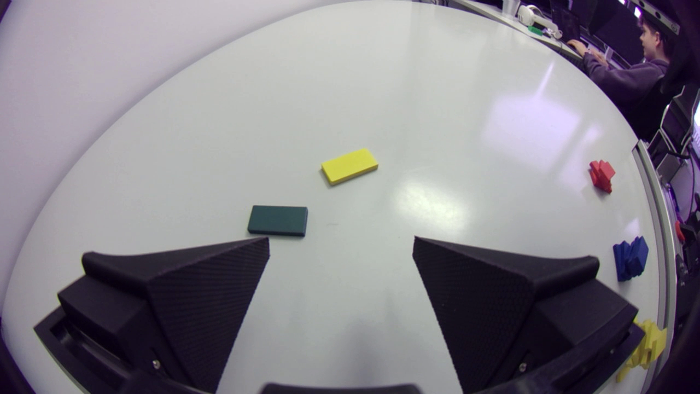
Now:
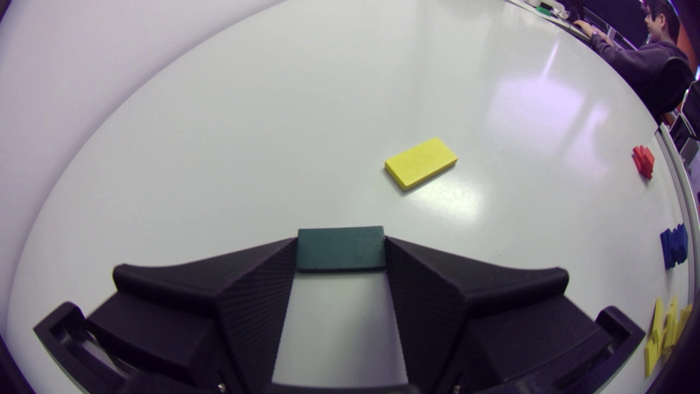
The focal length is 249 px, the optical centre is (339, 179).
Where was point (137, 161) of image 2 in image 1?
[148, 155]
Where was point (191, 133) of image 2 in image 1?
[191, 137]
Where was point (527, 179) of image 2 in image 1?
[444, 183]
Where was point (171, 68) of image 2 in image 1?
[178, 78]
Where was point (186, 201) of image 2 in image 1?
[183, 185]
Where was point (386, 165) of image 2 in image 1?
[322, 166]
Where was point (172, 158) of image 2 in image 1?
[175, 154]
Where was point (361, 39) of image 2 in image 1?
[334, 63]
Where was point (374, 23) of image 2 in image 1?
[351, 47]
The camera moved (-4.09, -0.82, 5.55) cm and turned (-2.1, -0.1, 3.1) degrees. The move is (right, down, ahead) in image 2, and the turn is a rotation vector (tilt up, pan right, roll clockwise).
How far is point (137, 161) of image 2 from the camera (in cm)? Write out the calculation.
Match in image 1: (148, 155)
Lens distortion: too large to triangulate
Depth ≈ 16.7 cm
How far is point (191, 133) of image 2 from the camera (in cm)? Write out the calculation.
Match in image 1: (191, 137)
Lens distortion: too large to triangulate
Depth ≈ 17.9 cm
